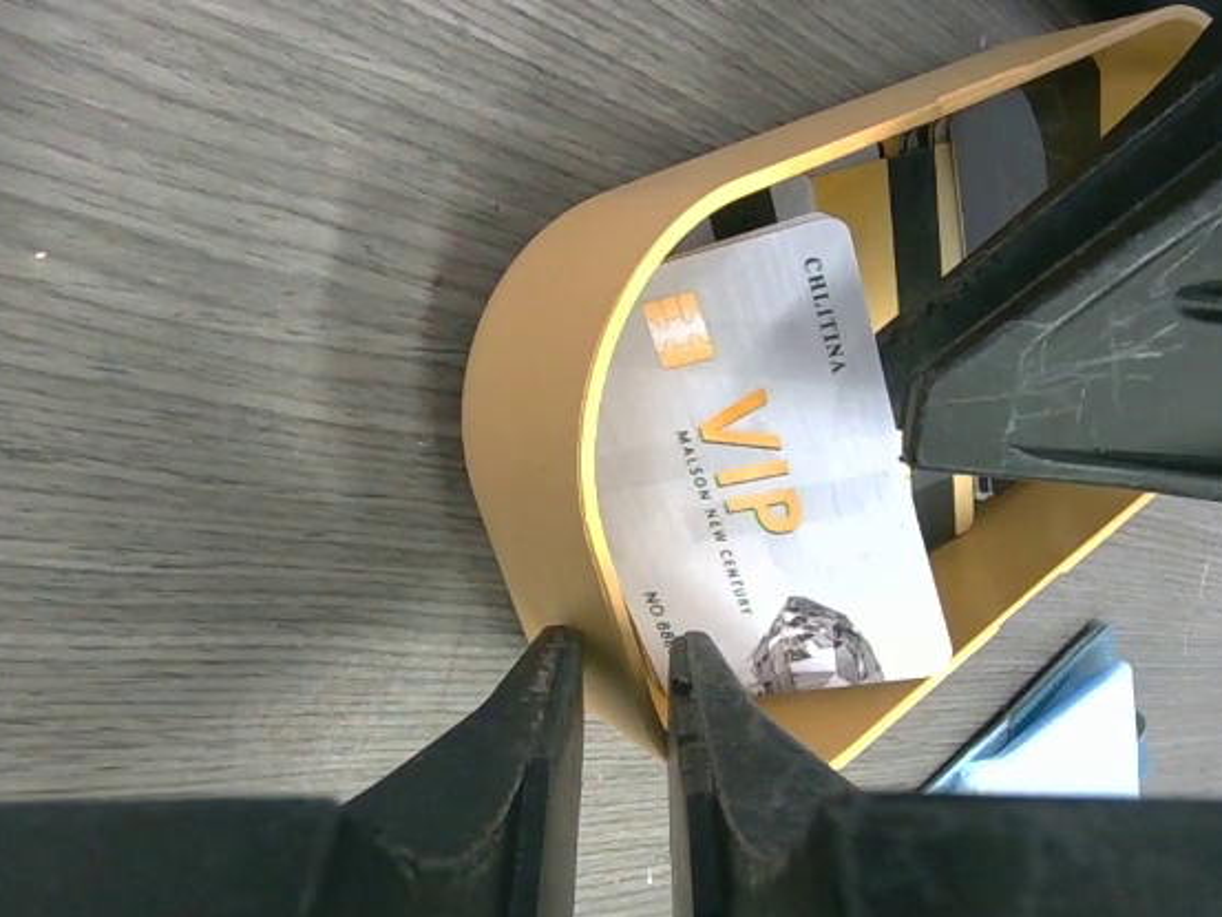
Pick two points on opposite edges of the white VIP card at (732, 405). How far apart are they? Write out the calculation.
Real size ≈ 7.5 cm
Opposite edges: (695, 251), (802, 687)
Size in pixels = √((802 − 695)² + (687 − 251)²) = 449 px
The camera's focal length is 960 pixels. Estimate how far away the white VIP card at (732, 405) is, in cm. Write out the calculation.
Depth = focal length × real size / size in pixels = 960 × 7.5 / 449 = 16.0 cm
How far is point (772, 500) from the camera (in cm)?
15.3
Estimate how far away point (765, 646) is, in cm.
16.4
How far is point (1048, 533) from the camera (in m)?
0.208
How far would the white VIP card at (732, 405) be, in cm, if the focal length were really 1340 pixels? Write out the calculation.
Depth = focal length × real size / size in pixels = 1340 × 7.5 / 449 = 22.4 cm
